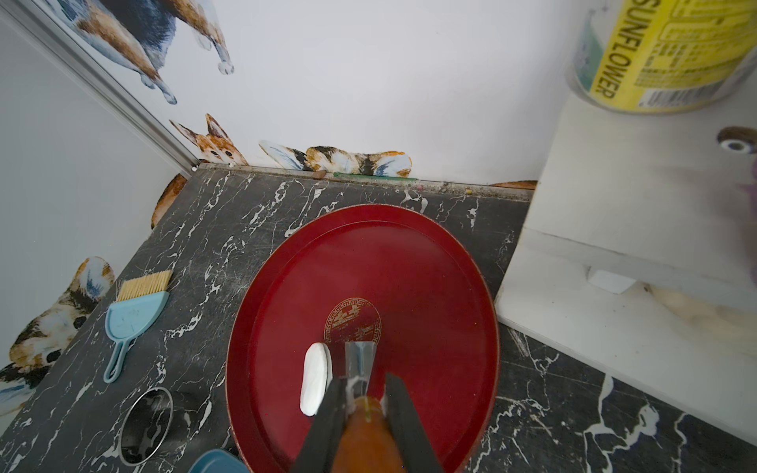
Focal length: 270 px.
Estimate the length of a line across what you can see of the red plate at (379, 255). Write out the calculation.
Physical size ~ 31.0 cm
Edge pixels: (230, 339), (498, 338)
Apparent size = sqrt((498 - 230)**2 + (339 - 338)**2) = 268 px
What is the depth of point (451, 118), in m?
0.317
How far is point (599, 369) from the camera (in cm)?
22.9
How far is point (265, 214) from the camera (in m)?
0.468
